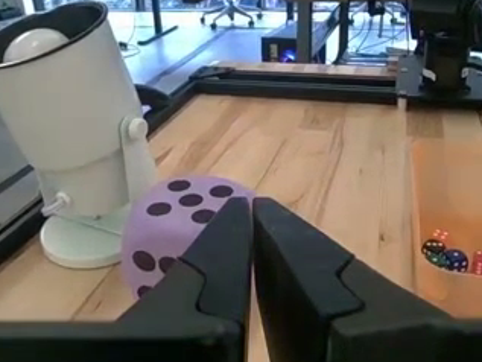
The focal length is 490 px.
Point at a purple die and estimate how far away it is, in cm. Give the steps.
Location: (171, 215)
Opposite edges: (121, 264), (218, 178)
Size in pixels = sqrt((218 - 121)^2 + (264 - 178)^2) = 130 px
True size: about 9.0 cm
Distance from the camera = focal length * true size / size in pixels = 490 * 9.0 / 130 = 33.9 cm
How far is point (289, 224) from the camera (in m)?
0.090
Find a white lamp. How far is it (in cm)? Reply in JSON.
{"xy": [49, 64], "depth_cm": 32.9}
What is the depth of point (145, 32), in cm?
483.6
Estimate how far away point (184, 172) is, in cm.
55.4
